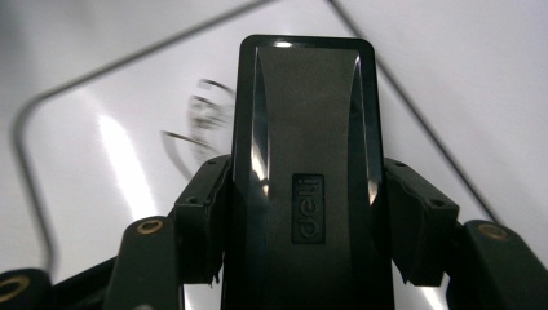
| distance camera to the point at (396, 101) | 12.9 centimeters |
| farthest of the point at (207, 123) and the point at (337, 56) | the point at (207, 123) |
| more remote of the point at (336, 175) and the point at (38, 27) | the point at (38, 27) |
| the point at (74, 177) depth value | 11.9 centimeters |
